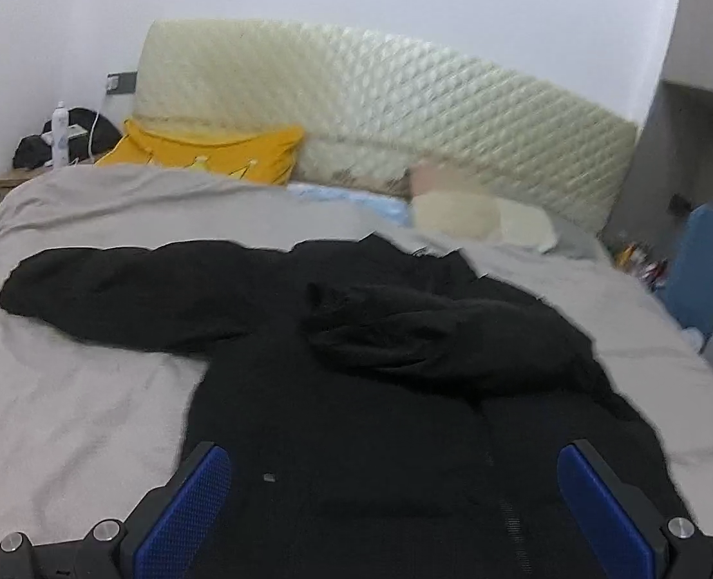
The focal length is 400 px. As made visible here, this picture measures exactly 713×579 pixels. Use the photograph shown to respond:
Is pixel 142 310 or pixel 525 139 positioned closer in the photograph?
pixel 142 310

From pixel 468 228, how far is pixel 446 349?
640 millimetres

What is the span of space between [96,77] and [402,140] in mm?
1197

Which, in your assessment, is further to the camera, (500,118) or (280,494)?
(500,118)

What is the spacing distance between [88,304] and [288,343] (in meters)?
0.288

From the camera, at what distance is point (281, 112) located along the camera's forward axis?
1.114 m

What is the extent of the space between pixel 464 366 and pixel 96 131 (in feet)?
4.602

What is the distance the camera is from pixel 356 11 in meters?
1.016

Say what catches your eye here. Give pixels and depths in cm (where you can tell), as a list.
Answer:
- quilted headboard [402,98]: 109.2 cm
- yellow pillow [215,153]: 102.5 cm
- jacket [376,395]: 37.1 cm
- bed [15,395]

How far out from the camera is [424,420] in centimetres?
35.4

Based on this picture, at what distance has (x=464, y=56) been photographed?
1.017m

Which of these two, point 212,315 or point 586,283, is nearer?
point 212,315

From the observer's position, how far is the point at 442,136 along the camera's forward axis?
44.60 inches

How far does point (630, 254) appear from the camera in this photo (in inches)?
47.59

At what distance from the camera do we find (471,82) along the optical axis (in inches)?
41.35

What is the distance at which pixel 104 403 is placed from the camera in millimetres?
362

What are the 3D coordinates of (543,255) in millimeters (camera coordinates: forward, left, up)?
(945, -477, 96)

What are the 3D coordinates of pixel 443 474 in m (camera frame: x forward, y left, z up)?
(0.305, -0.072, -0.155)
